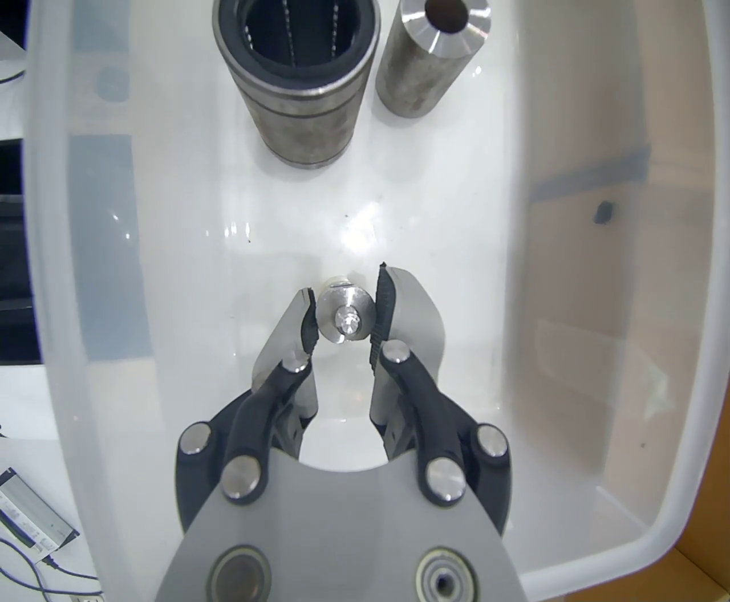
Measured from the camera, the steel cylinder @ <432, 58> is 10.1 cm away.
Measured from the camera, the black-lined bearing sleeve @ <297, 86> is 8.1 cm away.
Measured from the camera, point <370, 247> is 15.9 cm away.
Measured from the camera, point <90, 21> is 12.6 cm away.
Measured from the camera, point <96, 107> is 13.3 cm away.
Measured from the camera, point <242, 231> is 15.0 cm away.
